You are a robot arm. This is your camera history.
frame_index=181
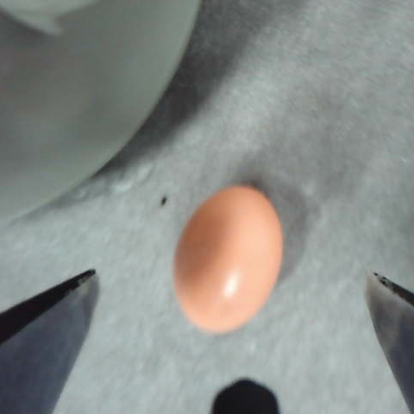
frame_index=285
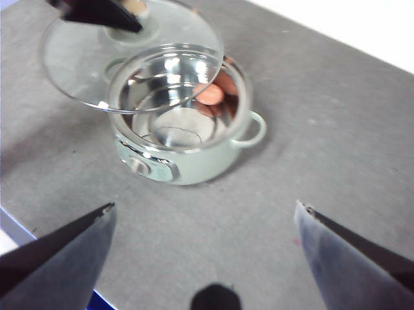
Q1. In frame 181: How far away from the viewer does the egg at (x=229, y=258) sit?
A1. ~0.146 m

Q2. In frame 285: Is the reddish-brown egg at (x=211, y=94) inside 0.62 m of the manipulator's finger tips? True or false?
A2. true

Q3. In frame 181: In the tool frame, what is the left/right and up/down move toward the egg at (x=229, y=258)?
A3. left by 0.004 m, up by 0.001 m

